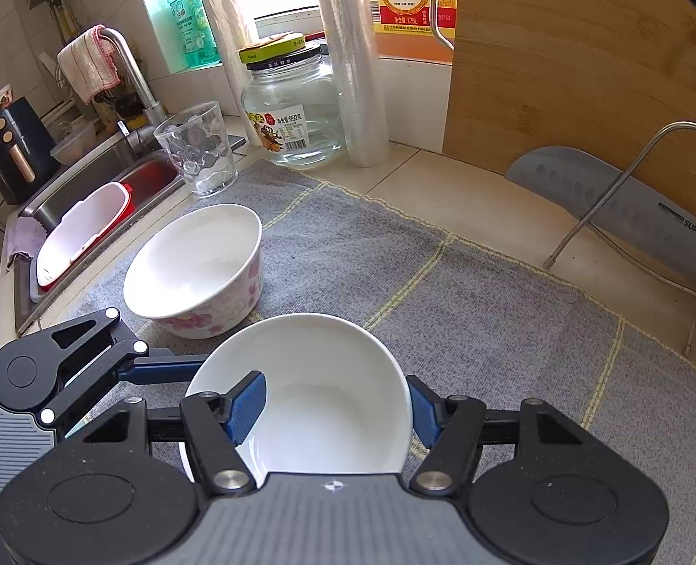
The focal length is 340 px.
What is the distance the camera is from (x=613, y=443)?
0.142 m

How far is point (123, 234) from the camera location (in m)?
0.365

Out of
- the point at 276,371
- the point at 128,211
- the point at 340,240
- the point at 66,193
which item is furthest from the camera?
the point at 66,193

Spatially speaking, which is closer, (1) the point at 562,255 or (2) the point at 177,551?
(2) the point at 177,551

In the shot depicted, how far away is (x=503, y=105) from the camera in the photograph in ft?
0.674

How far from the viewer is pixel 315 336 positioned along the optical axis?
0.156 m

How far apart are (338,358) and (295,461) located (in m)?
0.052

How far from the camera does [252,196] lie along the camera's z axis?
0.347 m

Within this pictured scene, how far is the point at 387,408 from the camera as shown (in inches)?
5.16

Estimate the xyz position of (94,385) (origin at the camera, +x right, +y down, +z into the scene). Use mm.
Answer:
(-117, 46, 122)

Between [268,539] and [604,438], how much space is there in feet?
0.672

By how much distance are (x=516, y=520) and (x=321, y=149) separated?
377 mm

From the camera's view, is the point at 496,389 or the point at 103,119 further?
the point at 103,119

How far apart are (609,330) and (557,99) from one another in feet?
0.535

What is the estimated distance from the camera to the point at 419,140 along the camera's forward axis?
36.5cm

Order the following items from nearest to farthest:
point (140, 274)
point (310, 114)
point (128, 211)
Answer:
point (140, 274)
point (310, 114)
point (128, 211)

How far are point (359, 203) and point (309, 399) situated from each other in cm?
20.1

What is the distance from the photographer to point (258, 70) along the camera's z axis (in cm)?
30.0

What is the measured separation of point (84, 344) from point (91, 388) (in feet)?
0.085

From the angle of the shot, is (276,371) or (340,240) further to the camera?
(340,240)

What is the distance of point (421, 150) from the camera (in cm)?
37.1

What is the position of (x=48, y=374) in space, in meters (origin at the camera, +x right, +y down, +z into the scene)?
(-0.139, 0.041, 0.110)

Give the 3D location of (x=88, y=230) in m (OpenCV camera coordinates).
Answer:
(-0.464, -0.100, 0.485)
